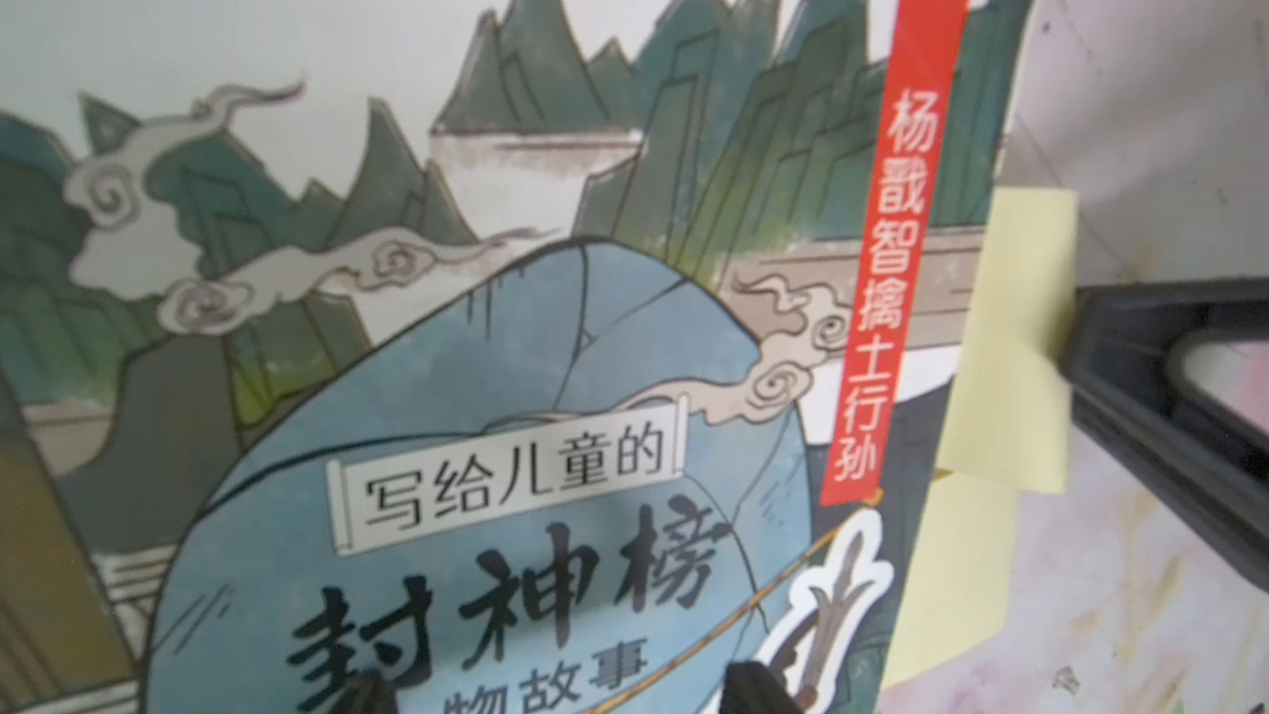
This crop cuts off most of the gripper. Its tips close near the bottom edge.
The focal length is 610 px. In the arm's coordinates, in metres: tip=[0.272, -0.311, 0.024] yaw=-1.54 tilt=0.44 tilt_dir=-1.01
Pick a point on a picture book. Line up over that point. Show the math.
Picture book: pixel (453, 387)
Going straight down, the gripper lands at: (552, 677)
Offset right in the picture ≈ -0.015 m
Offset up in the picture ≈ 0.048 m
Picture right, in the arm's axes = (cos(yaw), sin(yaw)) = (cos(-1.54), sin(-1.54)) = (0.031, -1.000)
Picture up, in the arm's axes = (-sin(yaw), cos(yaw)) = (1.000, 0.031)
Move = offset right * picture right + offset up * picture up = -0.015 * (0.031, -1.000) + 0.048 * (1.000, 0.031) = (0.048, 0.016) m
Goal = tip + move = (0.272, -0.311) + (0.048, 0.016) = (0.320, -0.295) m
Distance to move = sqrt(0.048^2 + 0.016^2) = 0.051 m
Lined up before the move (within 0.02 m)? 0.051 >= 0.02, so no
